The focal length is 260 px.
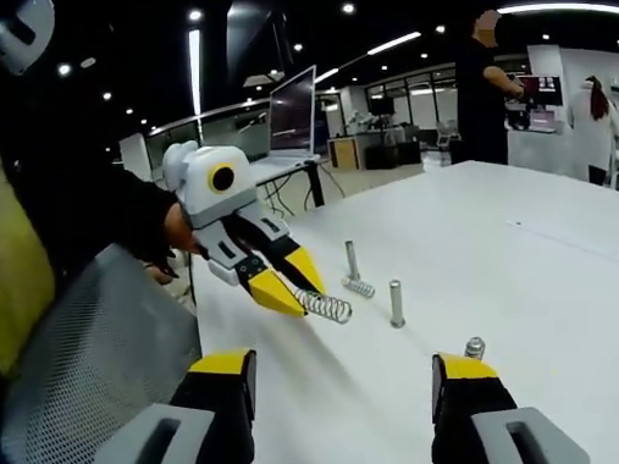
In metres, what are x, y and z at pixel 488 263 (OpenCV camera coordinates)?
(0.268, 0.045, 0.319)

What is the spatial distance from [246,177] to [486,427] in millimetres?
256

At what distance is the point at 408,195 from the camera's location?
689 mm

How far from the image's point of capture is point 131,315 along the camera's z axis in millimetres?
248

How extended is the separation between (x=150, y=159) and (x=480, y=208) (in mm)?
6670

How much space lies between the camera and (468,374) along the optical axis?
3.85 inches

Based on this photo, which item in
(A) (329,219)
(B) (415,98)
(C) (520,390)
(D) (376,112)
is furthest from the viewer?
(B) (415,98)

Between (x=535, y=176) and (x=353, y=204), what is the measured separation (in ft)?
2.322

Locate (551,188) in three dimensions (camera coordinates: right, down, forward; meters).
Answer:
(0.735, -0.148, 0.527)

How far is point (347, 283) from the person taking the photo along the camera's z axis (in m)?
0.363

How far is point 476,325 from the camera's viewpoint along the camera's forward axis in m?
0.226

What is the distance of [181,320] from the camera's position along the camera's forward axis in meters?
0.336

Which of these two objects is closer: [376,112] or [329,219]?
[329,219]

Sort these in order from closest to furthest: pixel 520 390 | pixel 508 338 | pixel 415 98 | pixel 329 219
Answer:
1. pixel 520 390
2. pixel 508 338
3. pixel 329 219
4. pixel 415 98

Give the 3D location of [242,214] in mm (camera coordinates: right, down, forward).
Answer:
(-68, -18, 255)

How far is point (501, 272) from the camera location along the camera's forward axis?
0.289 metres

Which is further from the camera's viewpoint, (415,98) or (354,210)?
(415,98)

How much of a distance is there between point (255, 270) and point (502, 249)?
1.255 feet

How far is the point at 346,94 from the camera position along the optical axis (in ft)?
18.403

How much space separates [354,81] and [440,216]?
20.303ft

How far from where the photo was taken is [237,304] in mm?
380

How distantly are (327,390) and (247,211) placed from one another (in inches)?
7.55
